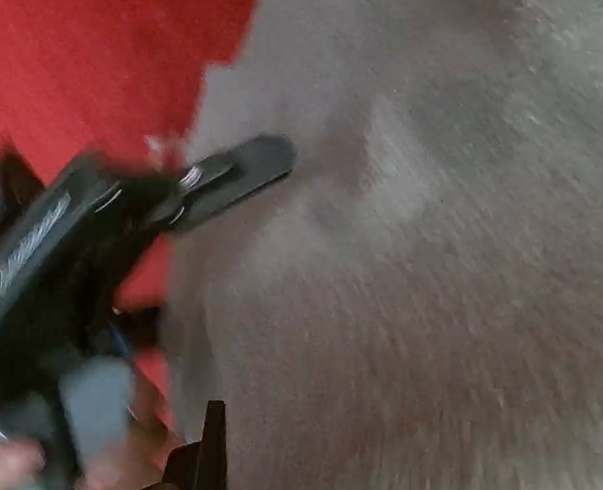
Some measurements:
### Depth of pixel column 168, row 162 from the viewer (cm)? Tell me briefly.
It's roughly 32.9cm from the lens.

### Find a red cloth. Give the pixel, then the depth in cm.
column 17, row 25, 17.6cm

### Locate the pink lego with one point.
I can't tell, because I don't see any pink lego.

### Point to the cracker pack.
I can't find the cracker pack in this picture.

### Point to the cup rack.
I don't see a cup rack.

